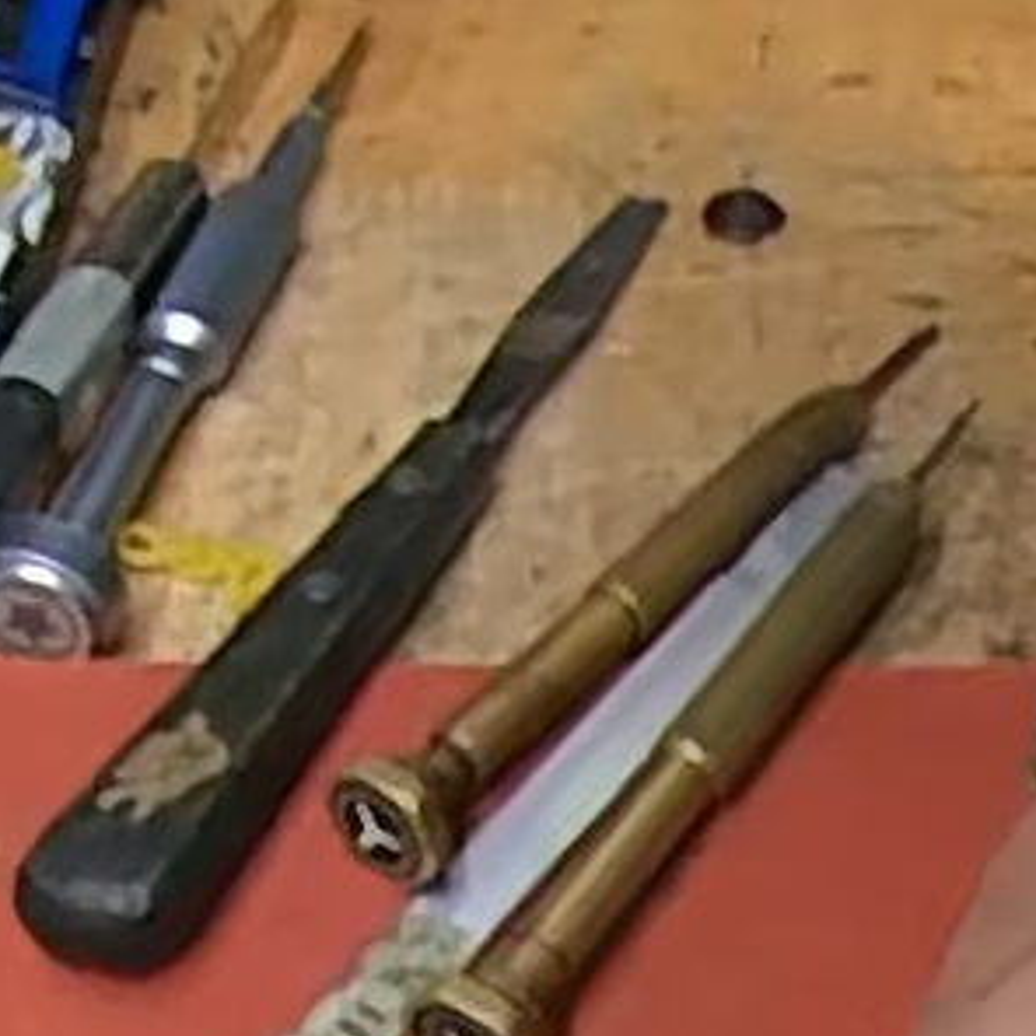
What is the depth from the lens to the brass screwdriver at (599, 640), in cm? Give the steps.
Edges: (919, 327), (377, 877)
True size parallel to the image plane: about 8.6 cm
Size in the image = sqrt((919 - 377)^2 + (877 - 327)^2) = 772 px
Focal length: about 2490 px
Distance from the camera = focal length * true size / size in the image = 2490 * 8.6 / 772 = 27.7 cm
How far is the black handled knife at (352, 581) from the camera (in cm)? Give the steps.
Edges: (665, 219), (20, 928)
True size parallel to the image plane: about 10.9 cm
Size in the image = sqrt((665 - 20)^2 + (928 - 219)^2) = 958 px
Distance from the camera = focal length * true size / size in the image = 2490 * 10.9 / 958 = 28.3 cm
